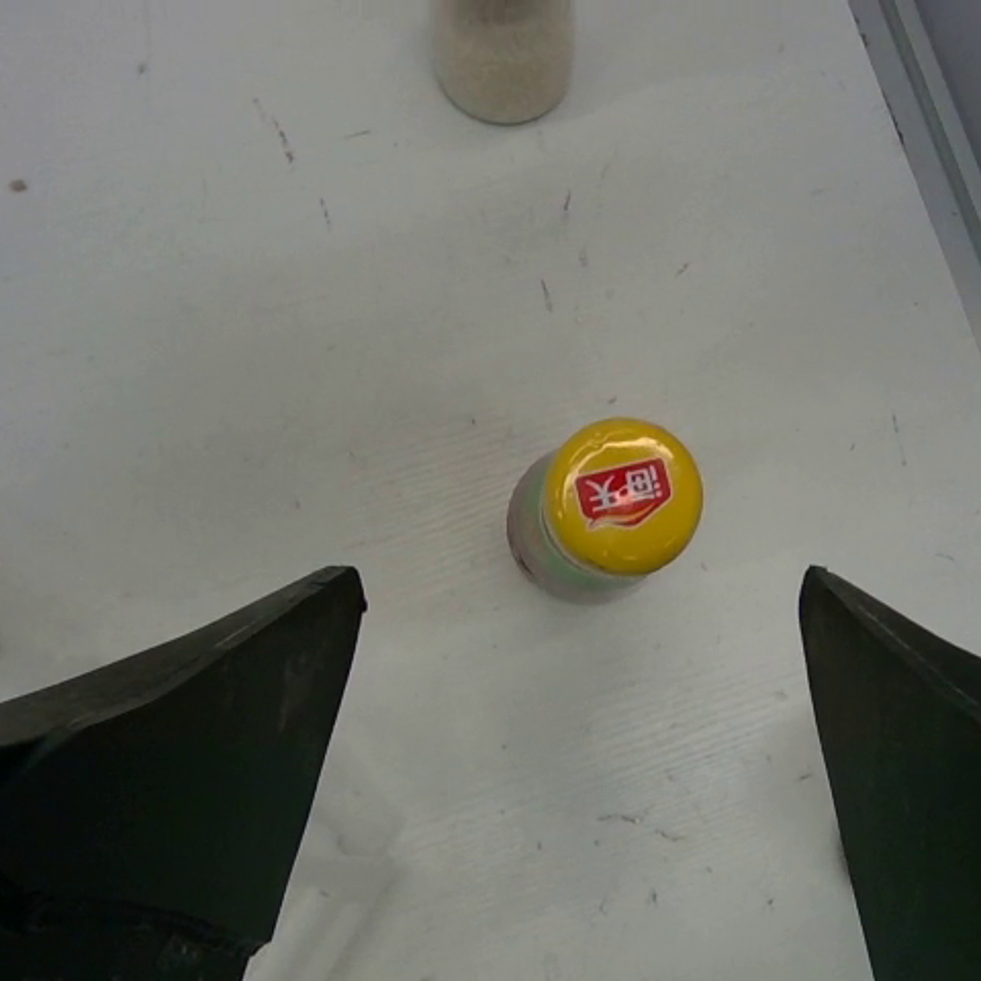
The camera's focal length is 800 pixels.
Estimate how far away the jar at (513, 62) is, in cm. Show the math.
True size ≈ 5.9 cm
Edge pixels: (434, 62), (571, 62)
Apparent size = 571 − 434 = 137 px
Depth = focal length × true size ÷ apparent size = 800 × 5.9 ÷ 137 = 34.5 cm
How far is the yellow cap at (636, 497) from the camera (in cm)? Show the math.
True size ≈ 3.2 cm
Edge pixels: (544, 497), (702, 497)
Apparent size = 702 − 544 = 158 px
Depth = focal length × true size ÷ apparent size = 800 × 3.2 ÷ 158 = 16.2 cm
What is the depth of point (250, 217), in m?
0.35
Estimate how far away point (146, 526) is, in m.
0.33
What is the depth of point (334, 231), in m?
0.35
